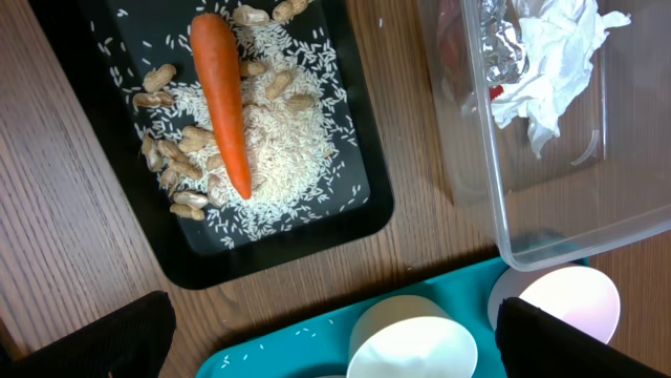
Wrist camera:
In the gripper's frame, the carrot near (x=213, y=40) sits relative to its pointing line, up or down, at 62 mm up.
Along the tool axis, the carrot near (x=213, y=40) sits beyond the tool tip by 177 mm.
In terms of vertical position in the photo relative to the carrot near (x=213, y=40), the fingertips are further down.
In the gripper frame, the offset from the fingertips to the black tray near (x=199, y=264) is 117 mm to the left, 112 mm down and 162 mm forward.
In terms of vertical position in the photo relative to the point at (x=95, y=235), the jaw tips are further down.
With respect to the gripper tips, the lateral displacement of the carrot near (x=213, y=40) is 83 mm to the left.
